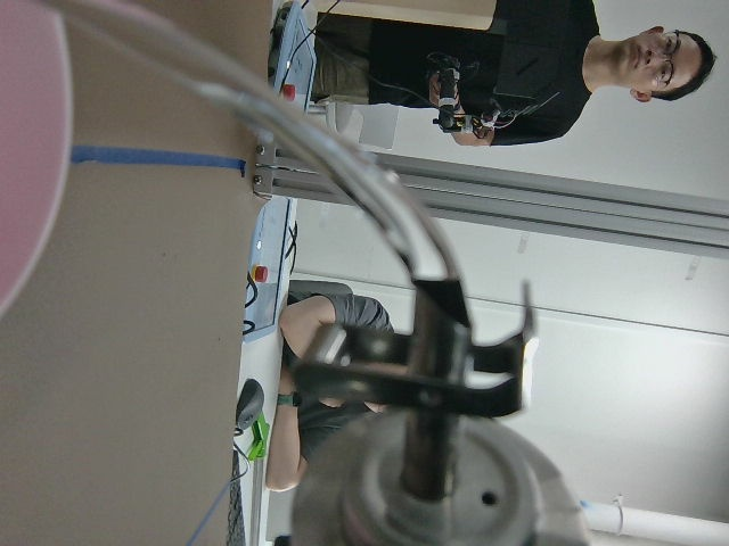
Question: How far from the spot at pixel x=707, y=246 is the shiny metal cap near x=355, y=484 in mm?
Answer: My estimate is 505 mm.

Question: What's the distance from my viewpoint to the spot at pixel x=62, y=469 in mm?
Answer: Its depth is about 315 mm.

Question: dist the spot at pixel x=306, y=38 to the spot at pixel x=559, y=36 in mm?
Answer: I'd say 540 mm.

